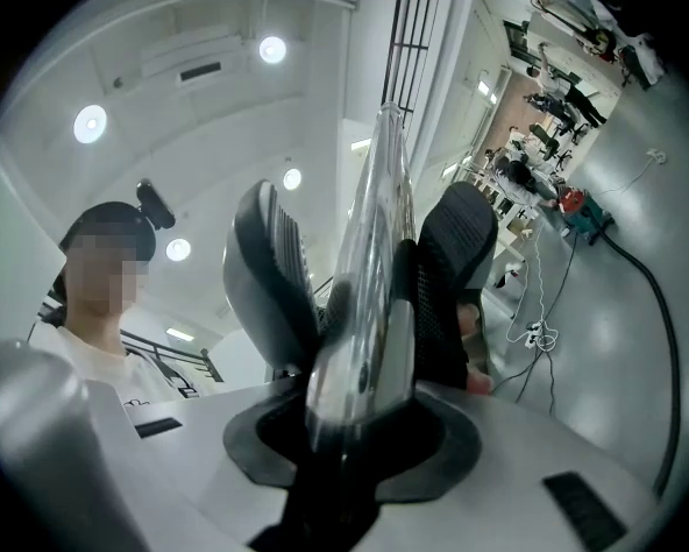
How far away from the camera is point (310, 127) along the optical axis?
14.383 ft

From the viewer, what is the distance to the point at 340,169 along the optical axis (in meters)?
5.04

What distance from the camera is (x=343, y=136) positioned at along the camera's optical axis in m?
4.29

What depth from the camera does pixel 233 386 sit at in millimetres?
3190

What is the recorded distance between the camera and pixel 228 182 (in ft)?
13.11

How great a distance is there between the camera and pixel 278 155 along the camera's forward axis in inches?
175.10

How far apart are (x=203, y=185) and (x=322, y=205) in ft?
13.78

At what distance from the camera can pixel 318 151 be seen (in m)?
4.98

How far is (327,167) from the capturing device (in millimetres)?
5335

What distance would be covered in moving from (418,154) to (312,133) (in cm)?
335.2

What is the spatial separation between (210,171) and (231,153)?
27.32 inches

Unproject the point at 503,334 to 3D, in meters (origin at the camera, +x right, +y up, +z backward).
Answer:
(1.831, -0.652, -1.526)

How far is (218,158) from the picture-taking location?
344.2cm

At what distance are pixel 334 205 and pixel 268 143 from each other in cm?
338.1

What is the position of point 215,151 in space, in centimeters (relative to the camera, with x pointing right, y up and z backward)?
(-311.6, 304.1, -329.1)

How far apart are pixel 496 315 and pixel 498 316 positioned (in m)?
0.03

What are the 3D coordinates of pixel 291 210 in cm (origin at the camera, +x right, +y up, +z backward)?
(-187.9, 234.3, -598.4)
